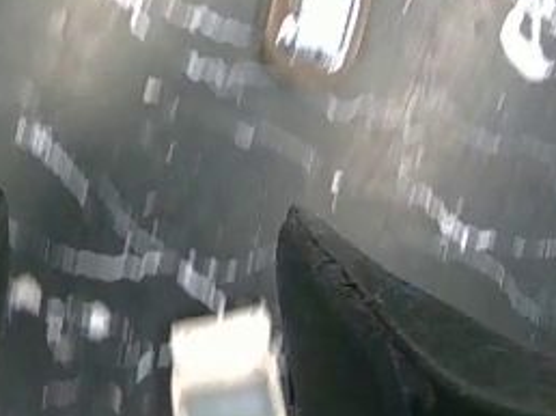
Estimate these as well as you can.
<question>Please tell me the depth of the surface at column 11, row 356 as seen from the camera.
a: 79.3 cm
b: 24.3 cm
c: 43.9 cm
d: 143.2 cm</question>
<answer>b</answer>
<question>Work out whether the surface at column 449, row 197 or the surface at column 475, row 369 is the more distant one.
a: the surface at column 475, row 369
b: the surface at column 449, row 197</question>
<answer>b</answer>
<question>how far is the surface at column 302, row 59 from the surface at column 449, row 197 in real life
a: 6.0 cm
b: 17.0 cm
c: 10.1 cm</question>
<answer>a</answer>
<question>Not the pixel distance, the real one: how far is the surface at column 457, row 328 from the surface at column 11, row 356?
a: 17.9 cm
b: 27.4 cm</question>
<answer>a</answer>
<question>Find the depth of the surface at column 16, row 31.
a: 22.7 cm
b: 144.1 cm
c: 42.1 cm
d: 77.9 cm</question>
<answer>a</answer>
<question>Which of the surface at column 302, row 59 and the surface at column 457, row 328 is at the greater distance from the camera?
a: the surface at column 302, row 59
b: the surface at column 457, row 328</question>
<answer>a</answer>
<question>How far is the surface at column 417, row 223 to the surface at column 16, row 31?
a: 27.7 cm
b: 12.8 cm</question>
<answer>b</answer>
